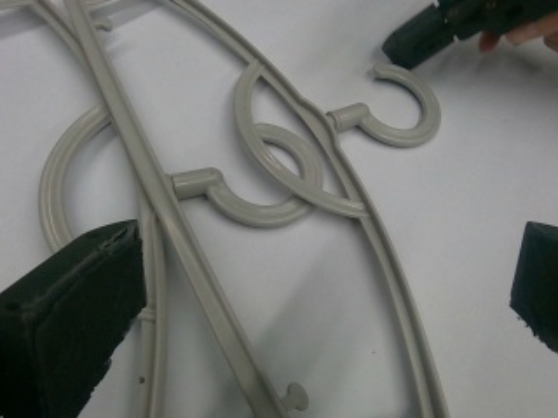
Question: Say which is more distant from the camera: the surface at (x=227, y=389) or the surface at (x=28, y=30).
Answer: The surface at (x=28, y=30).

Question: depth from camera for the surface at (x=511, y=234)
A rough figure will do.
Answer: 0.21 m.

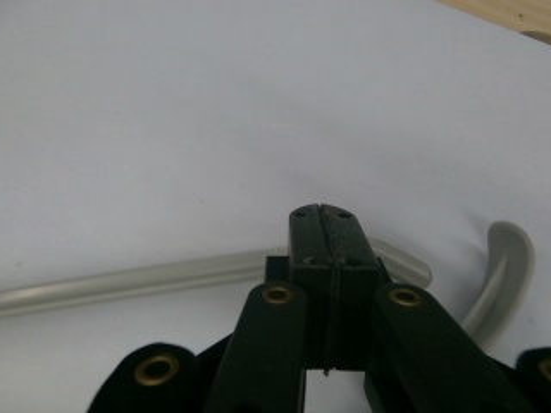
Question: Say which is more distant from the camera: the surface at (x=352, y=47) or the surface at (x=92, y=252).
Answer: The surface at (x=352, y=47).

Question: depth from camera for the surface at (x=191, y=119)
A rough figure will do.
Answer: 0.19 m.

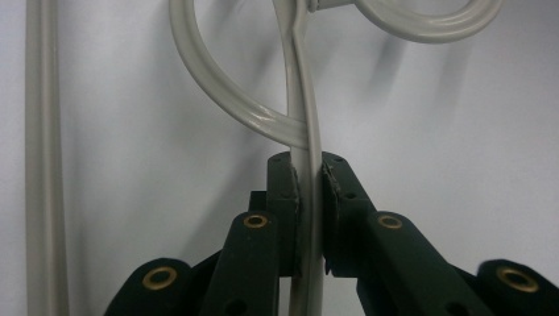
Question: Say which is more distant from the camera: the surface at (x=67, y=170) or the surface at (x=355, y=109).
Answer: The surface at (x=355, y=109).

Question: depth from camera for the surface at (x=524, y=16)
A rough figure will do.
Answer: 0.18 m.

